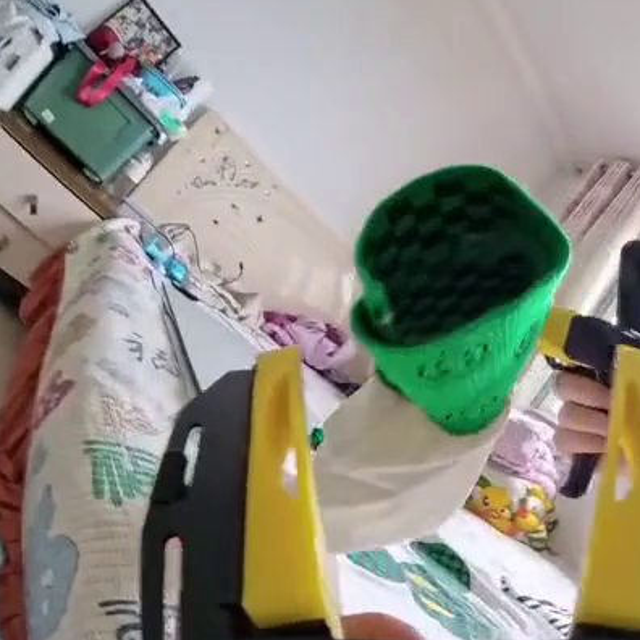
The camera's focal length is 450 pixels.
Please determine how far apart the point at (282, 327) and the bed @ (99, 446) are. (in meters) They're about 1.759 m apart.
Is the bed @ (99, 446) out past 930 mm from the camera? No
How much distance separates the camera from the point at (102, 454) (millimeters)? 438 mm or so.
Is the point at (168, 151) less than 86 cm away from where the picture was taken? No
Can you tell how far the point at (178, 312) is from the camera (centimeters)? 118.8 cm or so.
